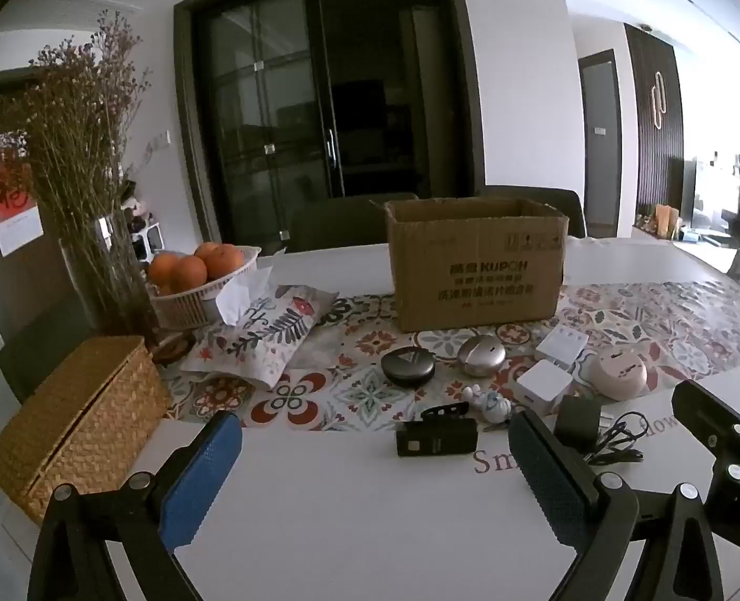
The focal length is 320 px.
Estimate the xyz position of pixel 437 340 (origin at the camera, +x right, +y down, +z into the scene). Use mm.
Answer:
(87, 52, 411)

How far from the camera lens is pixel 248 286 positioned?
0.392 m

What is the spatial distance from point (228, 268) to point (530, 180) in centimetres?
153.3

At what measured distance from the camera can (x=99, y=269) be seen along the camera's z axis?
1.125ft

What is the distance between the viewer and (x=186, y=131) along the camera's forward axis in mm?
1418

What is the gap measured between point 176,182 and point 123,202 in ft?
1.190

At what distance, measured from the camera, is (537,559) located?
15.1 centimetres

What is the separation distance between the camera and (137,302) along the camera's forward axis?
41.4 centimetres

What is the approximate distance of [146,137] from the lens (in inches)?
55.92

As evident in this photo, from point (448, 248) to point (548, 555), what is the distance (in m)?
0.328

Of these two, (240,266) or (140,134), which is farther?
(140,134)

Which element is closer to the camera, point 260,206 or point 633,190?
point 260,206

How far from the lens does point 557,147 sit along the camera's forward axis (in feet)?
4.437

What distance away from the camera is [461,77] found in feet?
4.289

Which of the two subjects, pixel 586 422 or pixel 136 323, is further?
pixel 136 323

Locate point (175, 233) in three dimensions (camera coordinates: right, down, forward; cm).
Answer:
(-118.6, -42.2, 169.2)

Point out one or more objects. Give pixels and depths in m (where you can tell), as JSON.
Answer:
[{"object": "black round case", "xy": [408, 366], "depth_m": 0.333}, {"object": "woven basket", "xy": [79, 421]}, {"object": "small figurine", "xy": [489, 403], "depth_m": 0.272}, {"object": "open cardboard box", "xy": [476, 265], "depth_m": 0.376}, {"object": "fabric tissue pouch", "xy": [263, 331], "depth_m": 0.370}, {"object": "silver oval case", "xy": [481, 354], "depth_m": 0.332}]

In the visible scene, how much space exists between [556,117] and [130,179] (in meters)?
2.482
